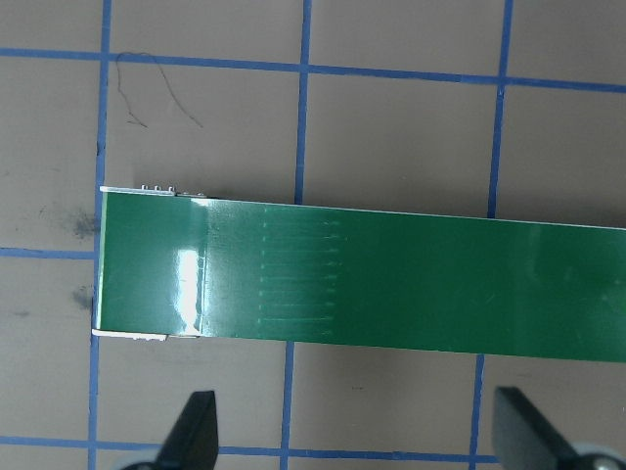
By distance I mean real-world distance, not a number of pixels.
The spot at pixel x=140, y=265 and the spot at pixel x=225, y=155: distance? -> 6.5 inches
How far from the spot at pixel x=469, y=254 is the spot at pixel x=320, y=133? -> 8.9 inches
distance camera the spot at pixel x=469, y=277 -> 19.3 inches
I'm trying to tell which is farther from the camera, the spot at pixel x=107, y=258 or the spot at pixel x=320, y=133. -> The spot at pixel x=320, y=133
